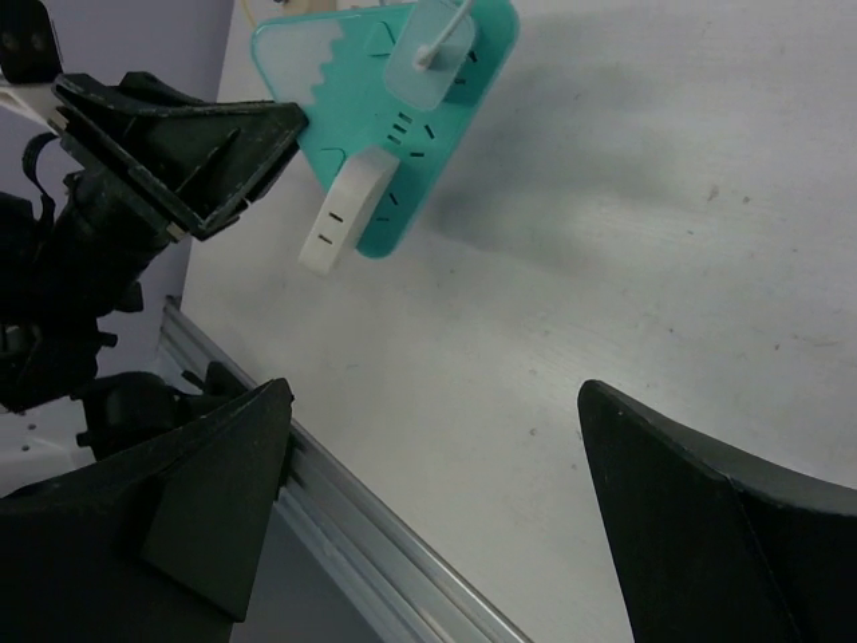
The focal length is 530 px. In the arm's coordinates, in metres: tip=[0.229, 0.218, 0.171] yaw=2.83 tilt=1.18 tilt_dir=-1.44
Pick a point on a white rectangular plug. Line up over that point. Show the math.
White rectangular plug: at (342, 215)
Going straight down, the gripper lands at: (665, 391)
Error right in the image ≈ -0.089 m
Error up in the image ≈ 0.080 m
Image right, in the arm's axes = (cos(yaw), sin(yaw)) = (cos(2.83), sin(2.83)) = (-0.952, 0.307)
Image up, in the arm's axes = (-sin(yaw), cos(yaw)) = (-0.307, -0.952)
Move = error right × image right + error up × image up = -0.089 × (-0.952, 0.307) + 0.080 × (-0.307, -0.952) = (0.060, -0.103) m
Goal = tip + move = (0.229, 0.218) + (0.060, -0.103) = (0.289, 0.115) m
Length of the move = √(0.060² + (-0.103)²) = 0.119 m
Lined up to begin with (within 0.02 m)? 0.119 ≥ 0.02, so no
